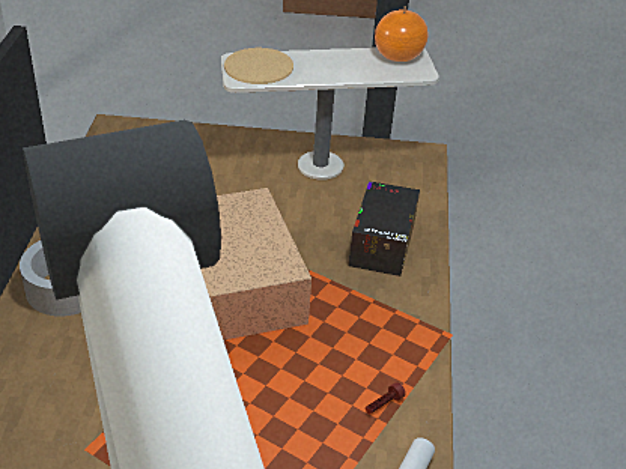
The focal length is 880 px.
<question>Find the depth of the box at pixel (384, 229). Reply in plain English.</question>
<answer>The camera is 115.3 cm from the box at pixel (384, 229).</answer>
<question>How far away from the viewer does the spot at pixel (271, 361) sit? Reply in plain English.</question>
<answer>Close to 104.3 cm.</answer>
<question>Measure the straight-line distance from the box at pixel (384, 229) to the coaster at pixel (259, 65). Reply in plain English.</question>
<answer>I'd say 29.6 cm.</answer>
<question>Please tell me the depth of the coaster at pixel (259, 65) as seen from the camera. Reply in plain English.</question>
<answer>About 123.8 cm.</answer>
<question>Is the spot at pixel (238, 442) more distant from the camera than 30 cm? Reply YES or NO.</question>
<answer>YES.</answer>
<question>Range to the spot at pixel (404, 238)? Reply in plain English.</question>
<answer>Approximately 114.0 cm.</answer>
